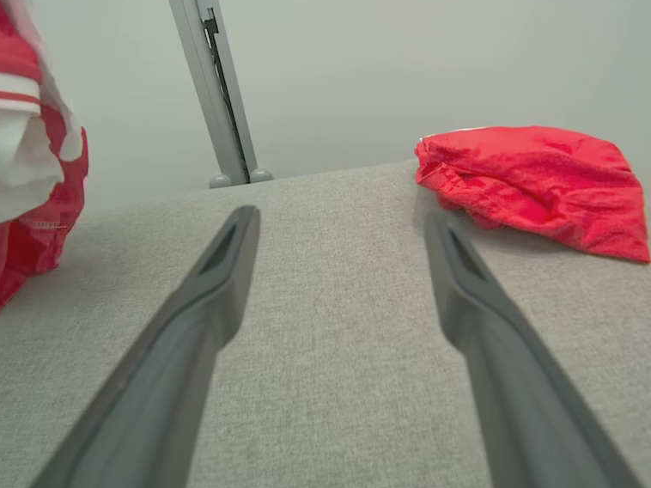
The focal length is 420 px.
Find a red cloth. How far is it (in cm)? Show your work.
Location: (538, 179)
Edges: (416, 151), (644, 207)
Size in the image = √((644 − 416)² + (207 − 151)²) = 235 px
Actual size ≈ 15.1 cm
Distance from the camera = focal length × actual size / size in the image = 420 × 15.1 / 235 = 27.0 cm
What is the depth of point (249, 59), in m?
0.613
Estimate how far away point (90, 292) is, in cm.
28.1
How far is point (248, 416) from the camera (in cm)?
19.3
